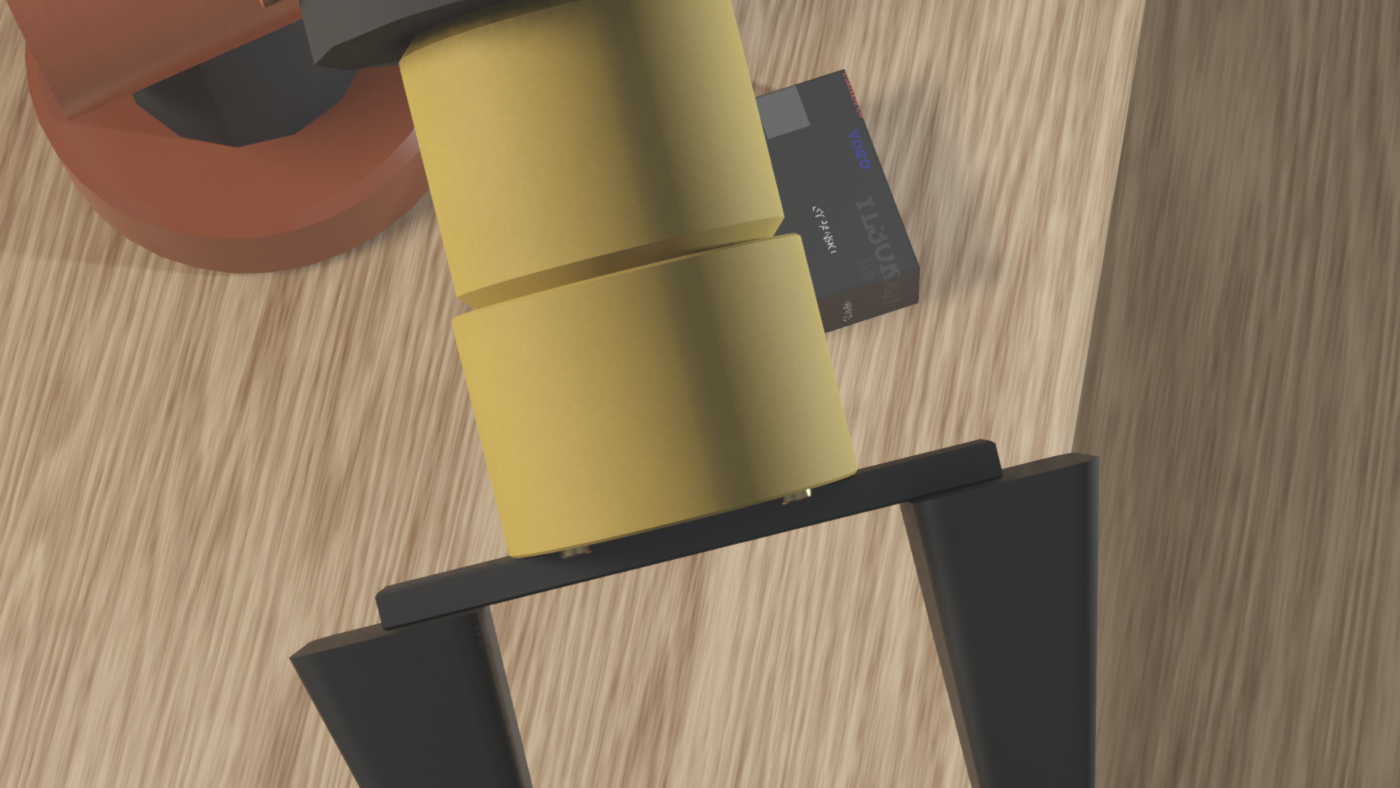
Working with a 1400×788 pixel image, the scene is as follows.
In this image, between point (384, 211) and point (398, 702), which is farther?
point (384, 211)

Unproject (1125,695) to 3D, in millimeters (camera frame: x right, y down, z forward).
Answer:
(227, 161, 1733)

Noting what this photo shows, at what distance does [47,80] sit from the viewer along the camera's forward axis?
0.838 meters

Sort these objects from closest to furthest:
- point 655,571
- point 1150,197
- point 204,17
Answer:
point 204,17, point 655,571, point 1150,197

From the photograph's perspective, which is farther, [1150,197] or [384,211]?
[1150,197]

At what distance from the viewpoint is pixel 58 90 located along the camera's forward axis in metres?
0.842

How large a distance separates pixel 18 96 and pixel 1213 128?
985 mm

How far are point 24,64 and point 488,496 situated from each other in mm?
203

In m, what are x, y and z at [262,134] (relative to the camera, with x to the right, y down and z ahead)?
(-0.127, -0.075, 0.942)

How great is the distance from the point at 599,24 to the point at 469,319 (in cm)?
4.9

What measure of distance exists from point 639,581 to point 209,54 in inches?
7.69

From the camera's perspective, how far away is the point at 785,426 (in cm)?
48.3

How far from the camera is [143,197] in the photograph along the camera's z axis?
3.093ft

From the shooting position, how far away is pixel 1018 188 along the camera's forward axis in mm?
969

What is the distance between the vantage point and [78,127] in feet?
3.121

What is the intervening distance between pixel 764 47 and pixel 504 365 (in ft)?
1.689

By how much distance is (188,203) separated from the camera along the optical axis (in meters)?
0.941

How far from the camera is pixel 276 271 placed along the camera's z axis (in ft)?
3.171

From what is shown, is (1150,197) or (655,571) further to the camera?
(1150,197)

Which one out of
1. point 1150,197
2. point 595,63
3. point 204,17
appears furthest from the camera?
point 1150,197

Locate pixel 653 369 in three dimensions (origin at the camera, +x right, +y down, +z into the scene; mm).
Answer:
(-7, -4, 477)

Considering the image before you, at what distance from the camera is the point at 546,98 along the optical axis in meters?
0.478

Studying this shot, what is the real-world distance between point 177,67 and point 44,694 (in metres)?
0.191
